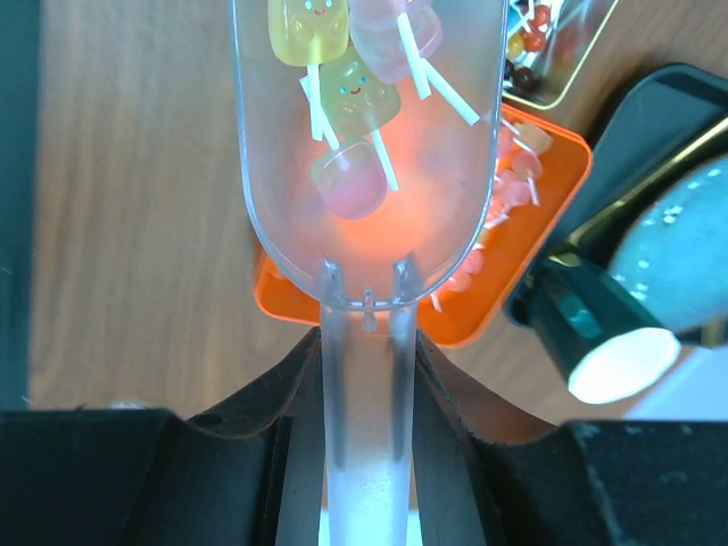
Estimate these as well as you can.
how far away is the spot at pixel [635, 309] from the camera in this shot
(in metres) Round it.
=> Close to 0.33 metres.
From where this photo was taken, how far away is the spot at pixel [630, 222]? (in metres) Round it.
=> Somewhere near 0.39 metres.
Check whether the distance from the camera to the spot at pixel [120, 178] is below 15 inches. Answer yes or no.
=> Yes
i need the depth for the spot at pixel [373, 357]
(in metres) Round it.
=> 0.11 metres, roughly.
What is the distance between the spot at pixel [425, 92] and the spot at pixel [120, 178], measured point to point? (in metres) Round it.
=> About 0.26 metres apart.
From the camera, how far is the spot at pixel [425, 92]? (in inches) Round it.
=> Roughly 4 inches from the viewpoint.
